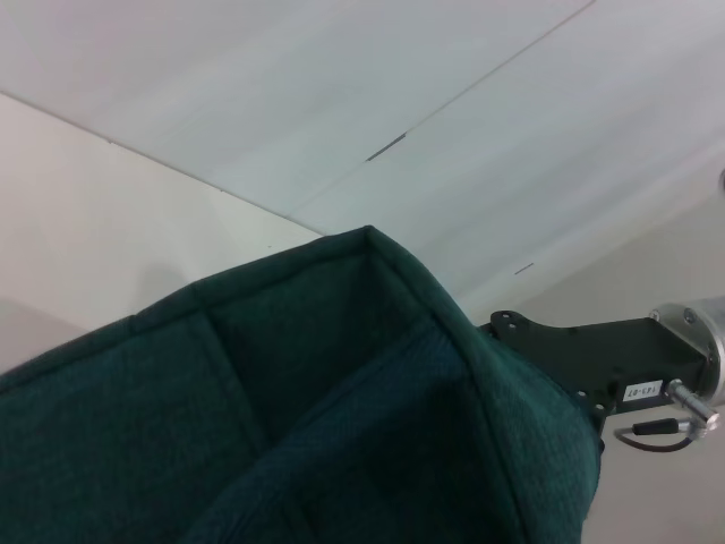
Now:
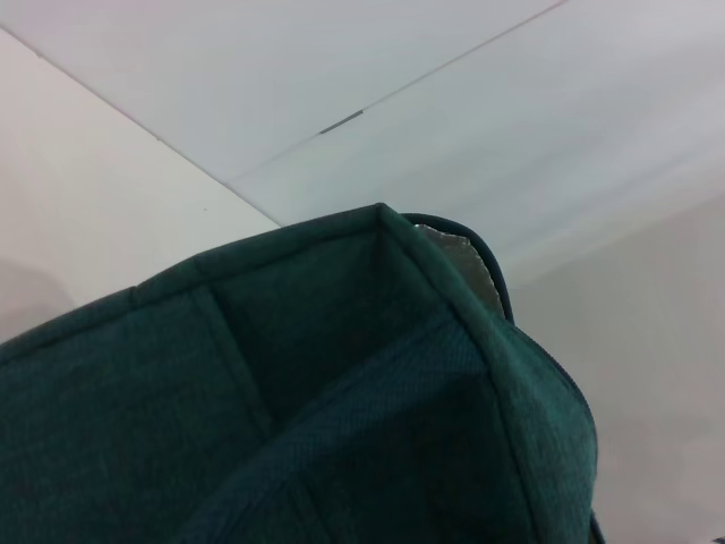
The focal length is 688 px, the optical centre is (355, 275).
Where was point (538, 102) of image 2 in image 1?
[579, 97]
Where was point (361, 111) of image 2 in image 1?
[405, 134]
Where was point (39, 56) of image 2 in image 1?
[109, 142]
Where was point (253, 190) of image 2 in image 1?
[312, 218]
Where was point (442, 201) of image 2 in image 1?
[497, 199]
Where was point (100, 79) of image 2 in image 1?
[163, 151]
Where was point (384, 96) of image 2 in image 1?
[422, 120]
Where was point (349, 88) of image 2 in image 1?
[387, 119]
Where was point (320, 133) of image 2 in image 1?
[366, 160]
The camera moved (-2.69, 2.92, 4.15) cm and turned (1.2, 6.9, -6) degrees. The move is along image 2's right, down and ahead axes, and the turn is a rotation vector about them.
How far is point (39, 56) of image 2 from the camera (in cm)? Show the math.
Same point in image 1: (109, 142)
Lens distortion: small
Without the rotation = (109, 142) rotated by (-1.2, -6.9, 6) degrees = (28, 120)
Parallax in y = 120 - 56 = 64 px
Pixels from centre = 120 - 275 = -155 px
Depth = (focal length * move down - pixels from centre * move ahead) / parallax = (688 * 2.92 - (-155) * 4.15) / 64 = (2008.96 - (-643.25)) / 64 = 2652.21 / 64 = 41.4 cm
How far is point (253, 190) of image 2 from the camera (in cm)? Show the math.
Same point in image 1: (312, 218)
Lens distortion: small
Without the rotation = (312, 218) rotated by (-1.2, -6.9, 6) degrees = (234, 223)
Parallax in y = 223 - 190 = 33 px
Pixels from centre = 223 - 275 = -52 px
Depth = (focal length * move down - pixels from centre * move ahead) / parallax = (688 * 2.92 - (-52) * 4.15) / 33 = (2008.96 - (-215.8)) / 33 = 2224.76 / 33 = 67.4 cm
